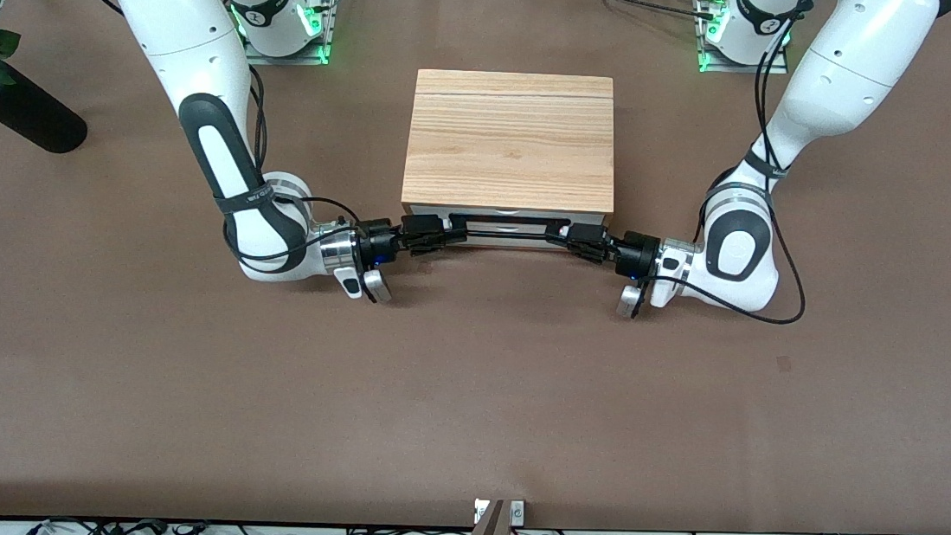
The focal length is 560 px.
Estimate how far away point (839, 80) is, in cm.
66.8
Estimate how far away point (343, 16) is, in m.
1.312
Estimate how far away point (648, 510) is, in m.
0.967
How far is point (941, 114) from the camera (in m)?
1.218
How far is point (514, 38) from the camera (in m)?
1.277
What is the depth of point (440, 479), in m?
0.983
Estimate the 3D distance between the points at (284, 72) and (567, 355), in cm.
87.9
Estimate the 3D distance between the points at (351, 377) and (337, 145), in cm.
49.2
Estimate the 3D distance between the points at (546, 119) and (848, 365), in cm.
72.0
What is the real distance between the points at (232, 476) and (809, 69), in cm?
109.2
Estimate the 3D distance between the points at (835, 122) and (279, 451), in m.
1.007
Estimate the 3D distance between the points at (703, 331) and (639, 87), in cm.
54.8
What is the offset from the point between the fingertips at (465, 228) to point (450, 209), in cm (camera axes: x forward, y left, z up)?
-2.1, 2.4, 3.1
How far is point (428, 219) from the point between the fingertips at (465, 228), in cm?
7.7
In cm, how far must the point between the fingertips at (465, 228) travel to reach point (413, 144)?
16.9
